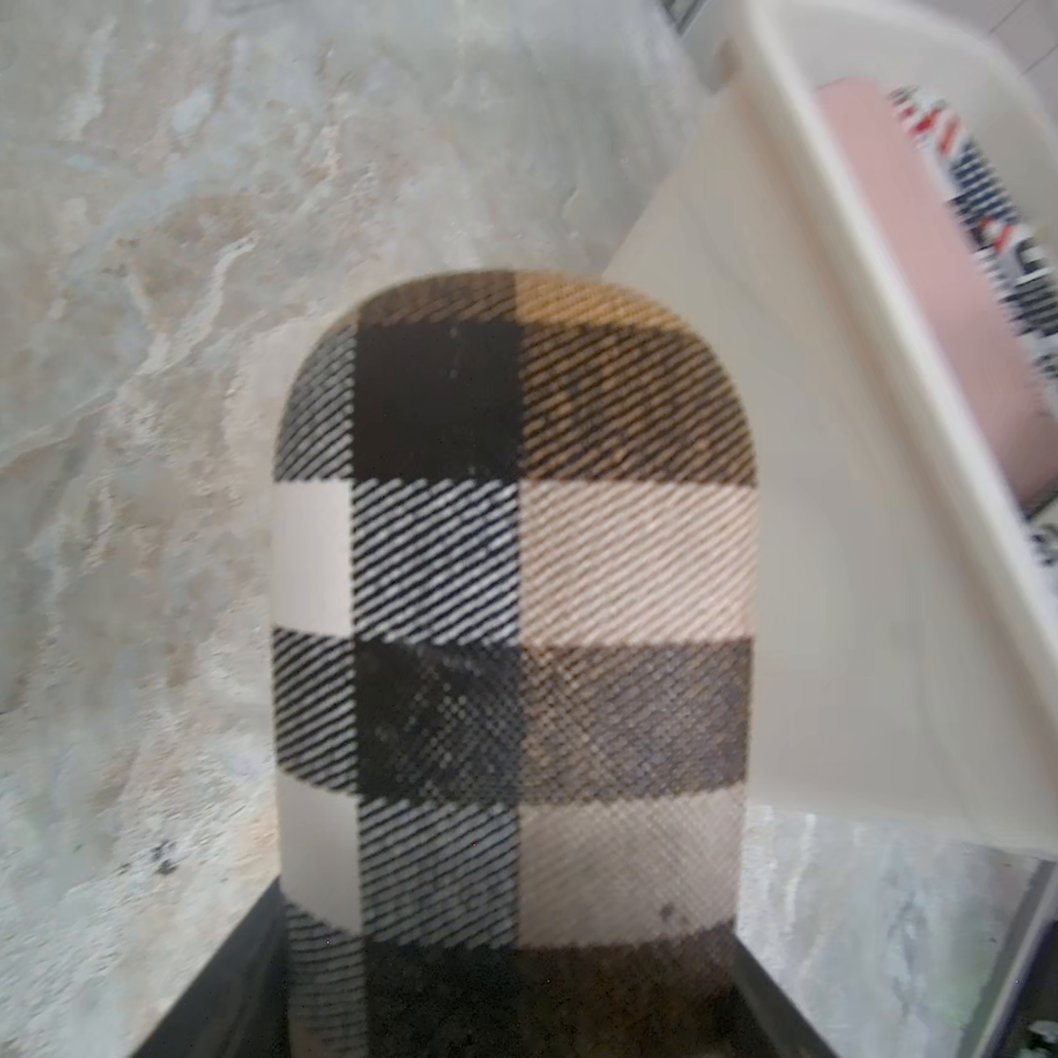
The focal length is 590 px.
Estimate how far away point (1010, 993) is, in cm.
35.4
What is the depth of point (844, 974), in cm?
31.1
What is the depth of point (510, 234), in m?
0.359
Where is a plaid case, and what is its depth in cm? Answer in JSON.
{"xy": [517, 460], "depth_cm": 5.8}
